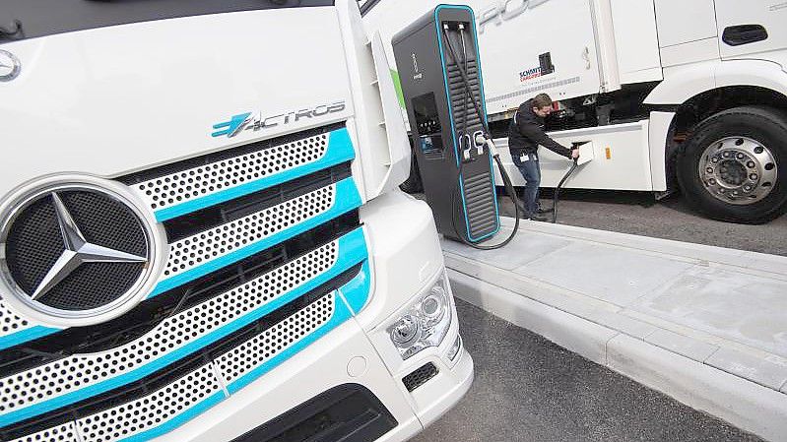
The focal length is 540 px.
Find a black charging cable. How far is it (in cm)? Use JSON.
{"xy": [491, 152], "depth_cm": 476.6}
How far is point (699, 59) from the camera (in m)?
4.522
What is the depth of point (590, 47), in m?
5.168
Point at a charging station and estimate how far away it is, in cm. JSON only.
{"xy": [449, 121], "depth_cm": 463.5}
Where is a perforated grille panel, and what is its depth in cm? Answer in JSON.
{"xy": [229, 171], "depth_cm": 204.2}
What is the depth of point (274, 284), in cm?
212.7
